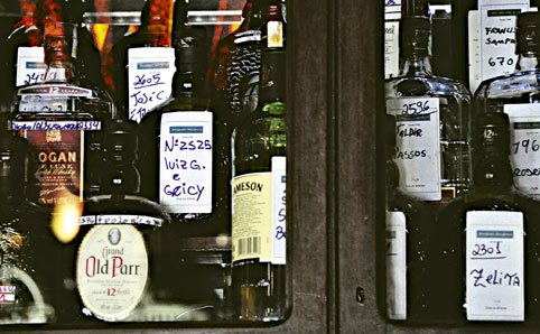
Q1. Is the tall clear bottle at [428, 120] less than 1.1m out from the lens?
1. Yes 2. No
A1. 2. No

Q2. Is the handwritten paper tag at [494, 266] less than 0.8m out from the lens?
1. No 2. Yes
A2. 1. No

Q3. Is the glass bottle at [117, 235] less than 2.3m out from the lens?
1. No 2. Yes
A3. 2. Yes

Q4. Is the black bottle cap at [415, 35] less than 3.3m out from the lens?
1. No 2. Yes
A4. 2. Yes

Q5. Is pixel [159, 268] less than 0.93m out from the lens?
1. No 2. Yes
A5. 1. No

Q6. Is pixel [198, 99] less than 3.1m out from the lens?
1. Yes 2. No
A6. 1. Yes

